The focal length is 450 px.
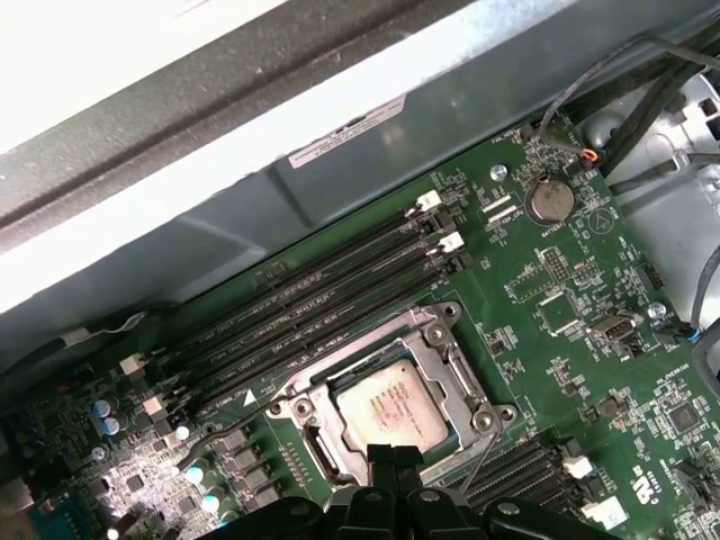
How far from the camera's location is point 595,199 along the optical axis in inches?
8.39

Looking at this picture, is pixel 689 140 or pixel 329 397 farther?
pixel 689 140

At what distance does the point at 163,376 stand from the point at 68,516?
0.078 m

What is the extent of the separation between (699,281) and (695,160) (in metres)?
0.063

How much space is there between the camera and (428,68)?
0.062 m

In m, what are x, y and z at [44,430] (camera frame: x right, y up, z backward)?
(-0.149, -0.073, -0.207)

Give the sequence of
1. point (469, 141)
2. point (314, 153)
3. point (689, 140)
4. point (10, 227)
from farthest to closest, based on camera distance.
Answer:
point (689, 140), point (469, 141), point (314, 153), point (10, 227)

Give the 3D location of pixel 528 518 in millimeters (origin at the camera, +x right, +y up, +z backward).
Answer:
(35, -51, -93)

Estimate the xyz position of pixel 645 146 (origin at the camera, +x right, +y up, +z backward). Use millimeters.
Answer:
(150, 68, -231)

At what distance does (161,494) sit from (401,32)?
22.3cm

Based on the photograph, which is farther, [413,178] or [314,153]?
[413,178]

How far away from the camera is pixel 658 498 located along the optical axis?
21.2 centimetres

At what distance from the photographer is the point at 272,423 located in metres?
0.209

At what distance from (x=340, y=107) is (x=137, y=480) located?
213 mm

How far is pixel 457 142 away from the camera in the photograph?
0.619 feet

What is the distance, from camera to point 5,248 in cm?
6.0

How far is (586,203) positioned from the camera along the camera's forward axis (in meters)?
0.213

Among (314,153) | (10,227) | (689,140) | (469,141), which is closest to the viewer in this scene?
(10,227)

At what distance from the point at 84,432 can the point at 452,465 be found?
0.174 metres

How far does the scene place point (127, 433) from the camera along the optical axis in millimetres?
208

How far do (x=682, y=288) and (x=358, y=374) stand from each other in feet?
0.562

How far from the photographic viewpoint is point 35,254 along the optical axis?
2.38 inches

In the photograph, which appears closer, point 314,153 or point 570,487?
point 314,153
